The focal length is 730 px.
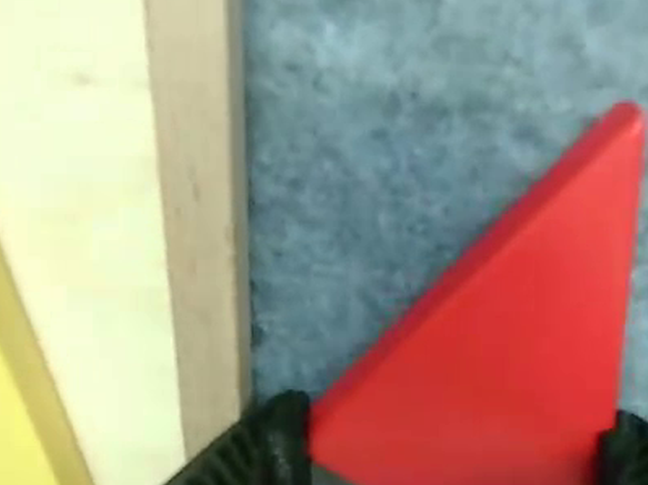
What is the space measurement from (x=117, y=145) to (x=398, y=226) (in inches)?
1.51

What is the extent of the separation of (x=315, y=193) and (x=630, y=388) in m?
0.056

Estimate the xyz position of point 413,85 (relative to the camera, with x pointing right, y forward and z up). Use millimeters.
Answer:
(11, 94, 20)

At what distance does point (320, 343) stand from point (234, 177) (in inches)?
1.23

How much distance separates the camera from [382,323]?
10.9 centimetres

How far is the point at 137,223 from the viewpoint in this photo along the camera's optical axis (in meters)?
0.104

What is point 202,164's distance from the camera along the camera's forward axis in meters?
0.093

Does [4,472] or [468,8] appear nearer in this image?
[468,8]

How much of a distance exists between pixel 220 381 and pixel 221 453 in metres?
0.011

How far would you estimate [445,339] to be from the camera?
0.095 metres

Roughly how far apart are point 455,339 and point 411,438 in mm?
18

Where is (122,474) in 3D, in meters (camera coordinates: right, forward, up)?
(-0.034, 0.126, -0.039)

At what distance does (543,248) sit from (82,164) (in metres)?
0.060

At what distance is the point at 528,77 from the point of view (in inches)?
3.57

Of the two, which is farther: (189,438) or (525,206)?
(189,438)

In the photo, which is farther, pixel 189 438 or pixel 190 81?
pixel 189 438

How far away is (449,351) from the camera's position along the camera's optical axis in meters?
0.096

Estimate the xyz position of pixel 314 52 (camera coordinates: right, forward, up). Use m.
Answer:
(-0.001, 0.094, 0.024)

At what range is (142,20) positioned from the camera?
0.093 m

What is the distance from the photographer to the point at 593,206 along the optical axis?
0.084 m

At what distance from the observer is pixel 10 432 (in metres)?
0.116
